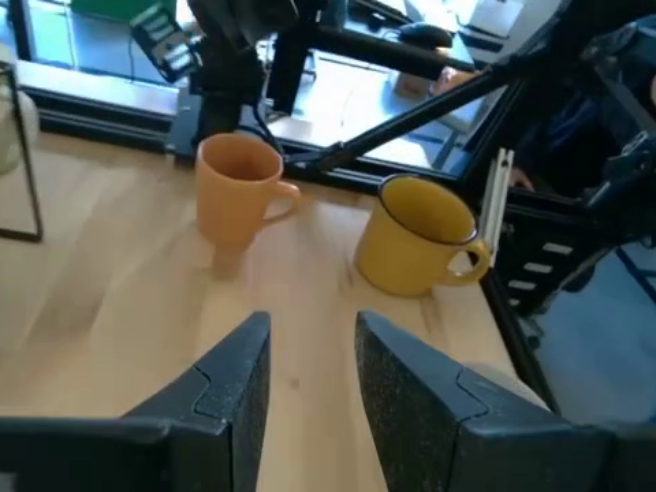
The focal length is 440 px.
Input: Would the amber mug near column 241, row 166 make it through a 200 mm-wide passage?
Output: yep
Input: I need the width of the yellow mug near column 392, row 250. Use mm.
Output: 144 mm
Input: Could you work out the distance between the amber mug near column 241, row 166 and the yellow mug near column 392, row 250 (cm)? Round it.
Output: 19 cm
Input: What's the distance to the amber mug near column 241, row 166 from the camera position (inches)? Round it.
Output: 19 in
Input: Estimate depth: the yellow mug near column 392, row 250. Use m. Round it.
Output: 0.47 m
